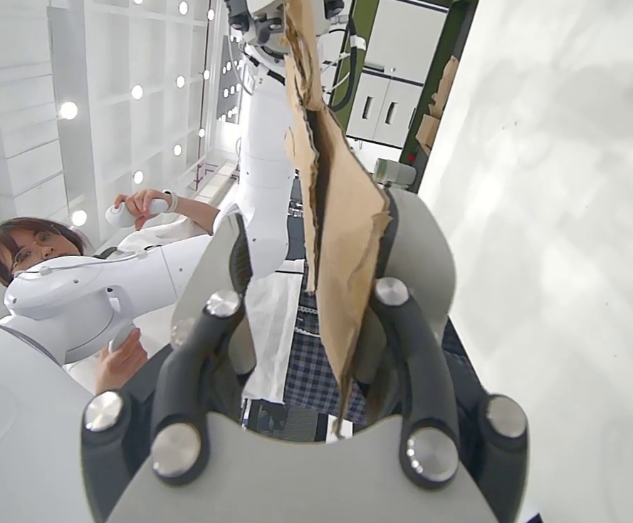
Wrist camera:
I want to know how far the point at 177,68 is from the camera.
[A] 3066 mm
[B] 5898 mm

B

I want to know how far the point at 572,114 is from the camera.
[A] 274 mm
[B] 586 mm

A

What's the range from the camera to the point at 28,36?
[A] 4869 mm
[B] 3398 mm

B

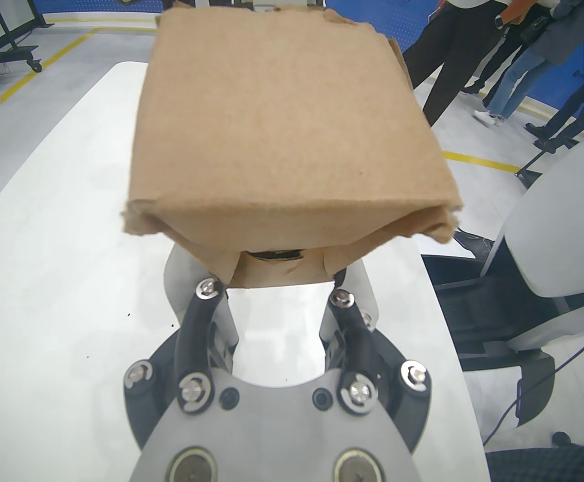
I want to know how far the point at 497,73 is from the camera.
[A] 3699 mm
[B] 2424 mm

B

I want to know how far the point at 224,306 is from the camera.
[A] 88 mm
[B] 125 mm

A

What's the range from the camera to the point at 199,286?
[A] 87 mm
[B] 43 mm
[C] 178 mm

A

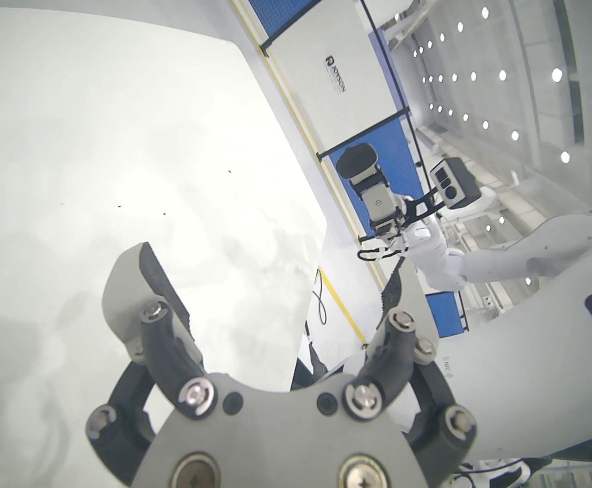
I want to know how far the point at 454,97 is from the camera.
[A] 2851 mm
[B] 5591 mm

B

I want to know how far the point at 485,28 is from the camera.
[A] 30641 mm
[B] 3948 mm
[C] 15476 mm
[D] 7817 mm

B

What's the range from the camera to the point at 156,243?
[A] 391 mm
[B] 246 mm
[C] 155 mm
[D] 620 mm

B

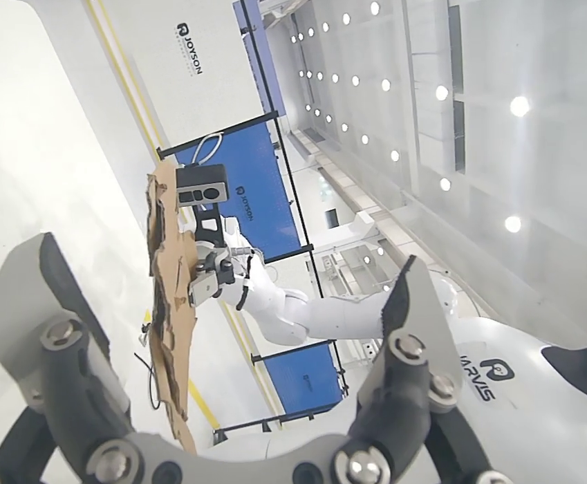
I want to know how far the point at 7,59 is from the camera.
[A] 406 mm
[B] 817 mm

A

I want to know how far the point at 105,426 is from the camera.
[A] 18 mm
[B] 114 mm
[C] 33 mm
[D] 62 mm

D

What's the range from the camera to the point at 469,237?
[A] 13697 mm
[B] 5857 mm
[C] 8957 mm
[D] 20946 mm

B

